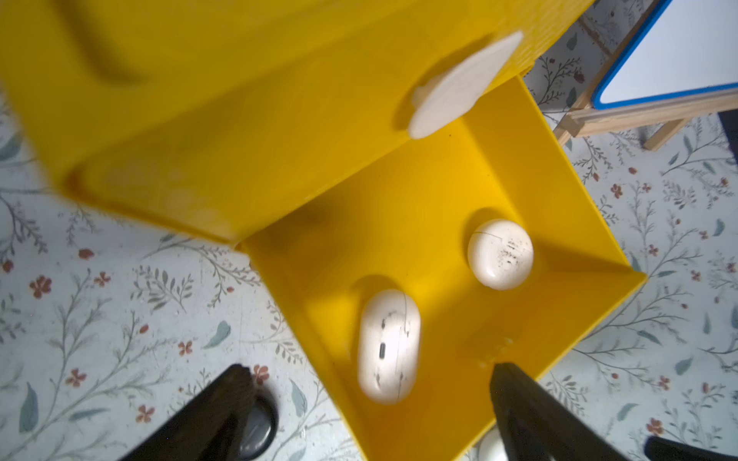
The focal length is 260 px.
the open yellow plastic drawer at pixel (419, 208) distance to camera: 19.4 cm
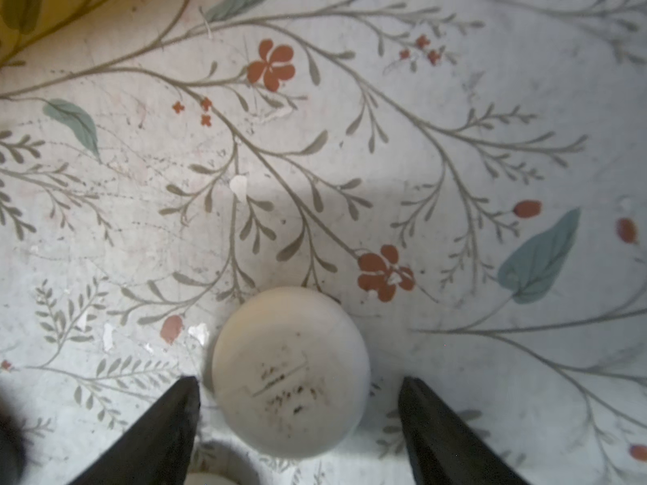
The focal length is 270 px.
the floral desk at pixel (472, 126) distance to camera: 9.3 cm
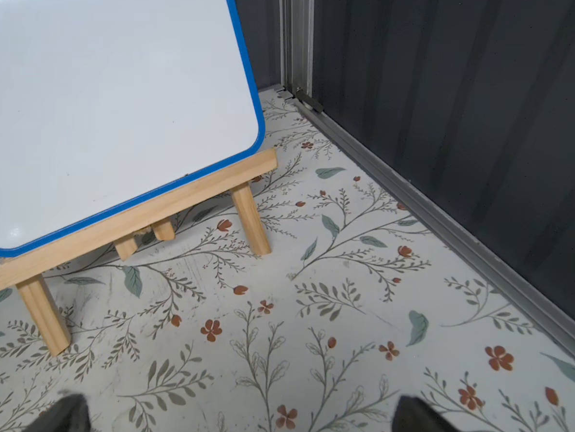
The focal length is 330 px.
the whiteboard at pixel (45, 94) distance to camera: 17.8 cm
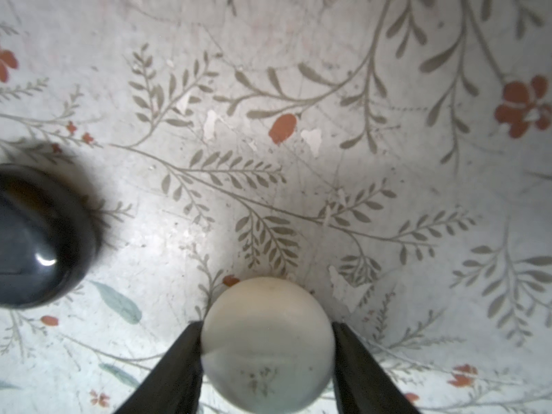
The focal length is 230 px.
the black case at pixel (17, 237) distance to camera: 7.3 cm
